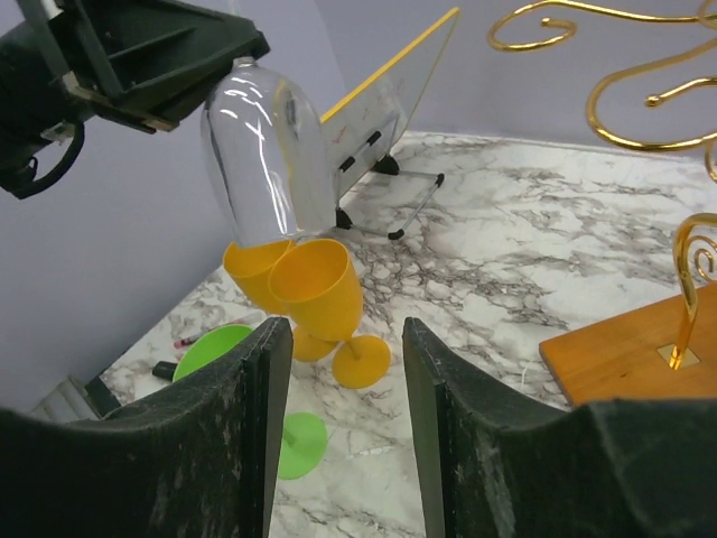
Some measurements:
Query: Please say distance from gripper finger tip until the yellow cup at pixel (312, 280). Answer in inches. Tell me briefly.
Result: The gap is 12.5 inches.
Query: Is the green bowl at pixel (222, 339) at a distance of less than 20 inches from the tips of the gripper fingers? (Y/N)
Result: Y
